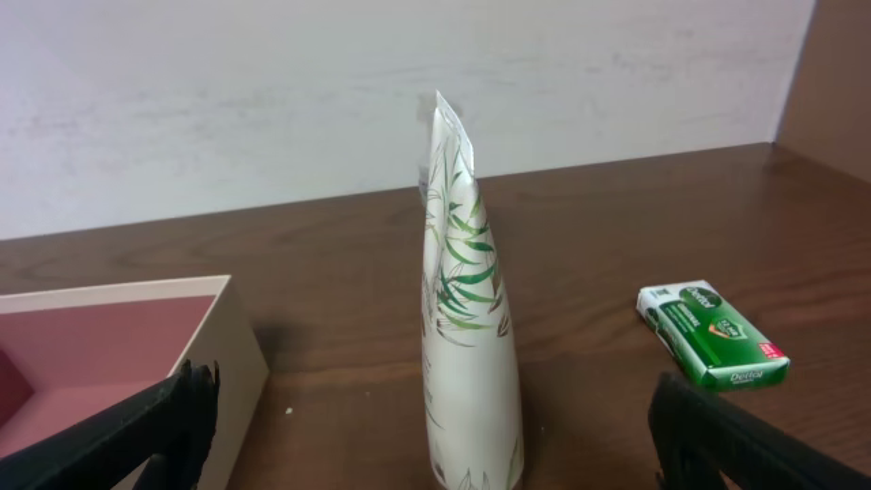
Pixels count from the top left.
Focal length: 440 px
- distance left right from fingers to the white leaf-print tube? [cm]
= right 1.4
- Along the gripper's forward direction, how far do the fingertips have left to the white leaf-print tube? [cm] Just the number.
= 7.0
